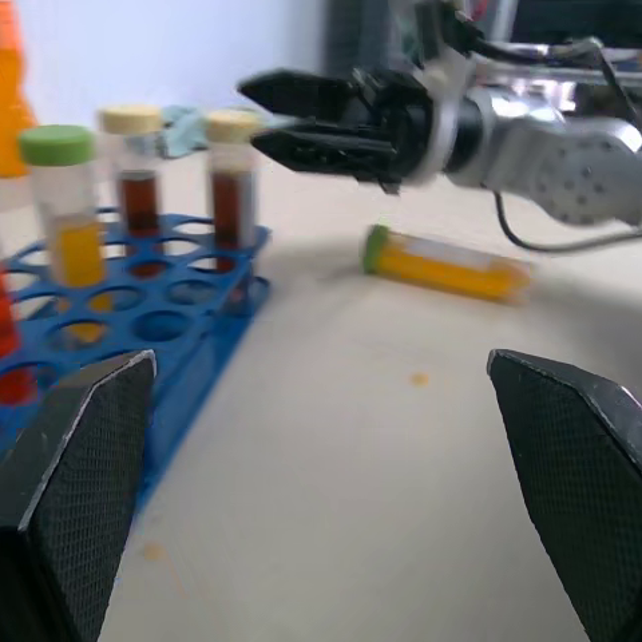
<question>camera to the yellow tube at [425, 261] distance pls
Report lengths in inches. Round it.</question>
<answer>about 14 in</answer>
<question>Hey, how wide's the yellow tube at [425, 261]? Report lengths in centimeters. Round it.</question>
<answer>about 3 cm</answer>
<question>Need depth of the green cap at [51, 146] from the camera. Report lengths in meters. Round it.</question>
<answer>about 0.23 m</answer>
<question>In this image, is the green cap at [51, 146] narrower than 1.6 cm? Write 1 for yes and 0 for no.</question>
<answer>0</answer>
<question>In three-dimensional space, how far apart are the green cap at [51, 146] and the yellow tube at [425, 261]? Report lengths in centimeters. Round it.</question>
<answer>about 25 cm</answer>
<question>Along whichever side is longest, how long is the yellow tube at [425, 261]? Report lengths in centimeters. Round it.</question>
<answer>about 11 cm</answer>
